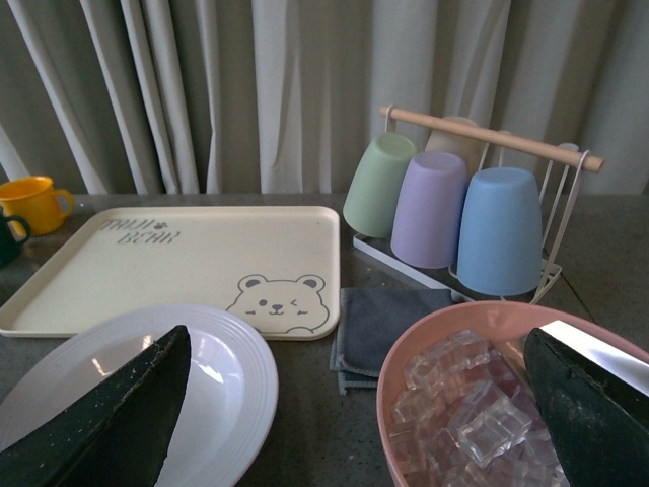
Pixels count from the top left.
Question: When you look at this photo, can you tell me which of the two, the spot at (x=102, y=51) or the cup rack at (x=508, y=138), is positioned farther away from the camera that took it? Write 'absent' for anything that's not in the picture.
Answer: The spot at (x=102, y=51).

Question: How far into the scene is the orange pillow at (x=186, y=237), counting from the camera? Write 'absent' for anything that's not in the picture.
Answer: absent

